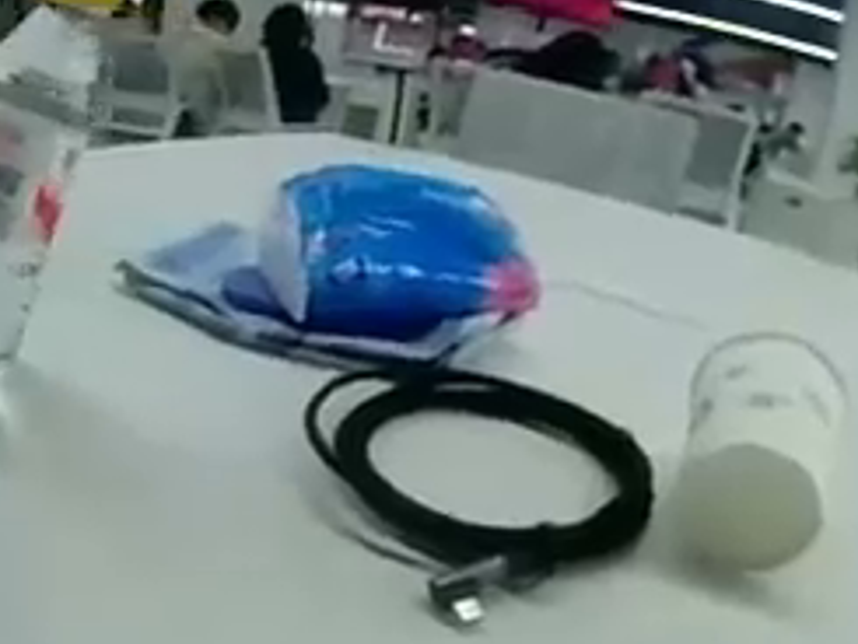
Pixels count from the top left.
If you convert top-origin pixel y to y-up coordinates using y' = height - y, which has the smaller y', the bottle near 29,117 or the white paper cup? the white paper cup
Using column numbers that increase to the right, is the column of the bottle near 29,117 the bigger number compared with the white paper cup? no
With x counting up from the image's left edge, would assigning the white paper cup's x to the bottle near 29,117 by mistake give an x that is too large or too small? too large
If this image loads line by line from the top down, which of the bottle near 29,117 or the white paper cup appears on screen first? the bottle
